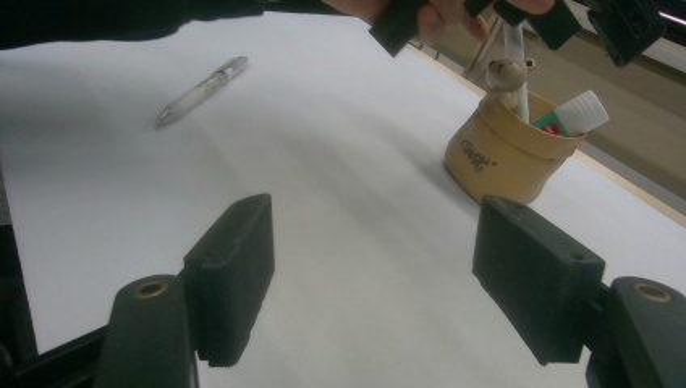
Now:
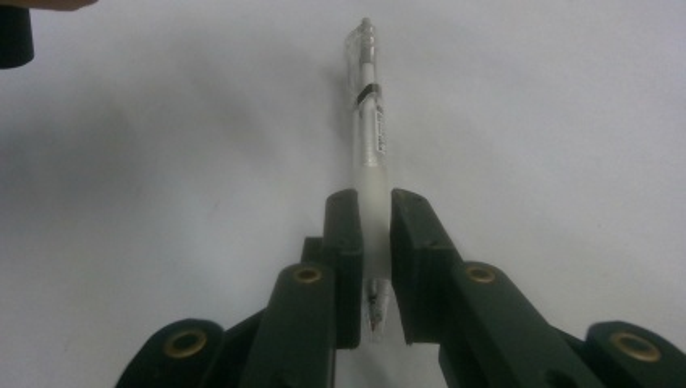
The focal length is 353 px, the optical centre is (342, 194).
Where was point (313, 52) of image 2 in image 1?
[191, 48]
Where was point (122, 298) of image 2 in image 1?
[65, 100]
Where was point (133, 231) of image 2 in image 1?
[74, 84]
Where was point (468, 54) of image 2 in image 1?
[273, 67]
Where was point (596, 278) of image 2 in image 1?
[284, 134]
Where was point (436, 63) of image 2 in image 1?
[254, 67]
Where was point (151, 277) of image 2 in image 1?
[81, 98]
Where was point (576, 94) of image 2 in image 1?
[316, 90]
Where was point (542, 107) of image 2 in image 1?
[297, 90]
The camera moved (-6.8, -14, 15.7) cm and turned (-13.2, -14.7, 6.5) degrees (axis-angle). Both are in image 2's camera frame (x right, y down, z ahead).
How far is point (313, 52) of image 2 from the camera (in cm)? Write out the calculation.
In image 1: (191, 48)
Lens distortion: small
Without the rotation = (191, 48) rotated by (13.2, 14.7, -6.5) degrees = (258, -27)
Parallax in y = -27 - 52 = -79 px
Pixels from centre = -27 - 194 = -221 px
Depth = (focal length · move down - pixels from centre · move ahead) / parallax = (353 · (-14) - (-221) · 15.7) / (-79) = (-4942 - (-3469.7)) / (-79) = -1472.3 / (-79) = 18.6 cm
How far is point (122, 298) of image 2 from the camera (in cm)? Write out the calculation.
In image 1: (65, 100)
Lens distortion: small
Without the rotation = (65, 100) rotated by (13.2, 14.7, -6.5) degrees = (163, 54)
Parallax in y = 54 - 298 = -244 px
Pixels from centre = 54 - 194 = -140 px
Depth = (focal length · move down - pixels from centre · move ahead) / parallax = (353 · (-14) - (-140) · 15.7) / (-244) = (-4942 - (-2198)) / (-244) = -2744 / (-244) = 11.2 cm
